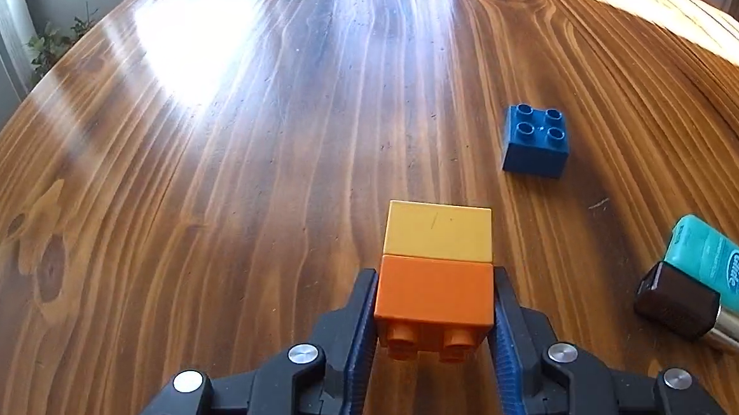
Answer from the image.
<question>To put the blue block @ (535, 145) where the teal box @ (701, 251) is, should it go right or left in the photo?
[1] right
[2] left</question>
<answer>[1]</answer>
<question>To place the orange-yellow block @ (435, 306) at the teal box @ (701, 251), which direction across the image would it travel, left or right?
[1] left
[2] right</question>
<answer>[2]</answer>
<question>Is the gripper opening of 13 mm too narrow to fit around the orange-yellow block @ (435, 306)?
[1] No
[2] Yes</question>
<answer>[2]</answer>
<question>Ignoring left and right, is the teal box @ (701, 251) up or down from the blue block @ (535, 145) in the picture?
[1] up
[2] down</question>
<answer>[2]</answer>
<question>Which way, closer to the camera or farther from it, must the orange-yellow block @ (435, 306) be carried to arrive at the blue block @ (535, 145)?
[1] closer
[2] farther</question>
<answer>[2]</answer>
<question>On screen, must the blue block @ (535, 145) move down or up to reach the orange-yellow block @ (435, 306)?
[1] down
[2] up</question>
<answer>[1]</answer>
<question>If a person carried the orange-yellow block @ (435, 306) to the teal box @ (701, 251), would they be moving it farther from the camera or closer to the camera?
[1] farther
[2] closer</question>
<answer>[1]</answer>
